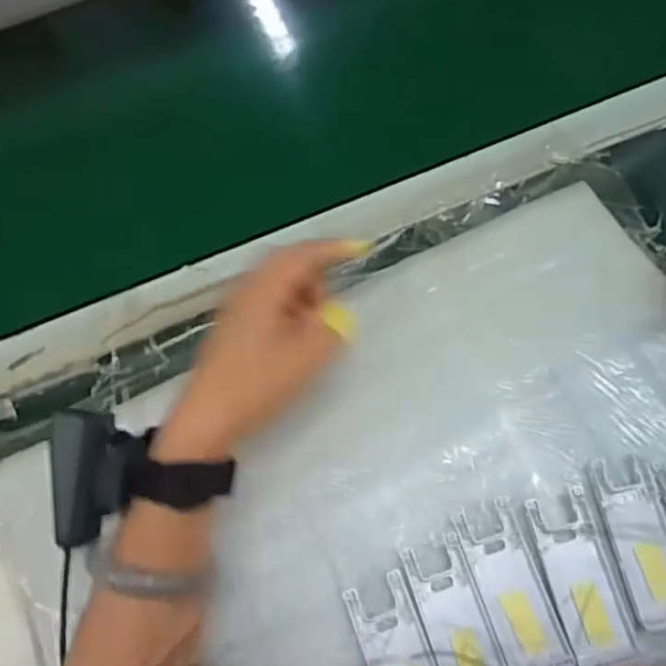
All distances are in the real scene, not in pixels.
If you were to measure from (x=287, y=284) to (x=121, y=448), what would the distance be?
0.13m

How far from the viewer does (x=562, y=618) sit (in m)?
0.40

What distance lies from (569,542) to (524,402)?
9.8 centimetres

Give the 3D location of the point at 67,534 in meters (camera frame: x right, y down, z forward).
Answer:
(-0.135, 0.103, 0.357)

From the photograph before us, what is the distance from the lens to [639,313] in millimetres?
479

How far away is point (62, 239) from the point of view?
47.84 inches

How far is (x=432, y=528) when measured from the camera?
1.431 feet

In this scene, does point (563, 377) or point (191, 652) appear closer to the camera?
point (191, 652)

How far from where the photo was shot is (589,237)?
1.654ft

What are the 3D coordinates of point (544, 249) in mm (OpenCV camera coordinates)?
(161, -63, 504)

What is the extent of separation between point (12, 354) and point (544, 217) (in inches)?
16.11

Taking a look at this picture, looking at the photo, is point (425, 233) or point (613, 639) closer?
point (613, 639)

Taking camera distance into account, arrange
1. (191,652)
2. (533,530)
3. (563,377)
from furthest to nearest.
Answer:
(563,377)
(533,530)
(191,652)

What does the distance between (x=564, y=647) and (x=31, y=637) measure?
327mm

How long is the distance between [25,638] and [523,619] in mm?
308

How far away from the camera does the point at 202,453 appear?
1.225 feet

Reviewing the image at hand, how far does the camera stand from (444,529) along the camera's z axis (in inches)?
17.12

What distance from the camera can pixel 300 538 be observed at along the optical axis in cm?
45.3

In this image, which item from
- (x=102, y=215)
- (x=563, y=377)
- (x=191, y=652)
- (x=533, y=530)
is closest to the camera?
(x=191, y=652)

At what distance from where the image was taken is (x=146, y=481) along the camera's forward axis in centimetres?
35.8

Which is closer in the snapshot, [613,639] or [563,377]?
[613,639]

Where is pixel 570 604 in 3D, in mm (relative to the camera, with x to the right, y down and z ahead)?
(146, 167, 406)

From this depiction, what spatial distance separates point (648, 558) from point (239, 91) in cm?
89.6
